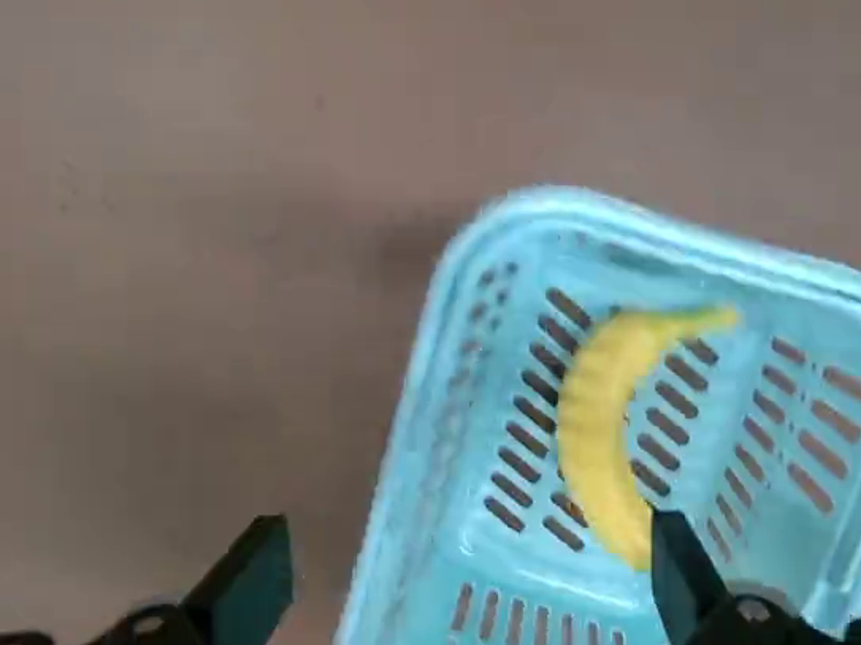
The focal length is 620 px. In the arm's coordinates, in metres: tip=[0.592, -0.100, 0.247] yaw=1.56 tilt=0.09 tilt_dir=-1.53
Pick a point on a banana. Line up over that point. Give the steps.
Banana: at (622, 351)
Going straight down, the gripper lands at: (531, 345)
Error right in the image ≈ 0.053 m
Error up in the image ≈ 0.002 m
Image right, in the arm's axes = (cos(yaw), sin(yaw)) = (cos(1.56), sin(1.56)) = (0.011, 1.000)
Image up, in the arm's axes = (-sin(yaw), cos(yaw)) = (-1.000, 0.011)
Move = error right × image right + error up × image up = 0.053 × (0.011, 1.000) + 0.002 × (-1.000, 0.011) = (-0.001, 0.053) m
Target = tip + move = (0.592, -0.100) + (-0.001, 0.053) = (0.591, -0.047) m
Length of the move = √((-0.001)² + 0.053²) = 0.053 m
Lined up before the move (within 0.02 m)? 0.053 ≥ 0.02, so no
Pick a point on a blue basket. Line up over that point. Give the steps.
Blue basket: at (787, 430)
Going straight down, the gripper lands at: (531, 345)
Error right in the image ≈ 0.129 m
Error up in the image ≈ -0.027 m
Image right, in the arm's axes = (cos(yaw), sin(yaw)) = (cos(1.56), sin(1.56)) = (0.011, 1.000)
Image up, in the arm's axes = (-sin(yaw), cos(yaw)) = (-1.000, 0.011)
Move = error right × image right + error up × image up = 0.129 × (0.011, 1.000) + (-0.027) × (-1.000, 0.011) = (0.028, 0.129) m
Target = tip + move = (0.592, -0.100) + (0.028, 0.129) = (0.620, 0.029) m
Length of the move = √(0.028² + 0.129²) = 0.132 m
Lined up before the move (within 0.02 m)? 0.132 ≥ 0.02, so no
